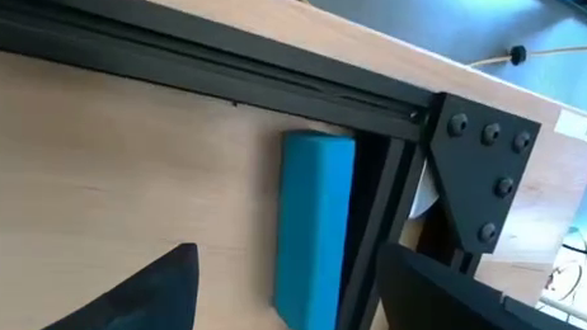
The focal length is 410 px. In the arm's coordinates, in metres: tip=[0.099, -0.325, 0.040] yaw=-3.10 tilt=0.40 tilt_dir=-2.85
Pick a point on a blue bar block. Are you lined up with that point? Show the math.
Blue bar block: at (314, 230)
Spot straight below the gripper: (224, 213)
Gap right in the picture ≈ 0.026 m
Gap up in the picture ≈ -0.003 m
Picture right, in the arm's axes = (cos(yaw), sin(yaw)) = (cos(-3.10), sin(-3.10)) = (-0.999, -0.042)
Picture up, in the arm's axes = (-sin(yaw), cos(yaw)) = (0.042, -0.999)
Move = gap right * picture right + gap up * picture up = 0.026 * (-0.999, -0.042) + (-0.003) * (0.042, -0.999) = (-0.026, 0.002) m
Goal = tip + move = (0.099, -0.325) + (-0.026, 0.002) = (0.073, -0.323) m
Distance to move = sqrt((-0.026)^2 + 0.002^2) = 0.026 m
Lined up (within 0.02 m)? 0.026 >= 0.02, so no
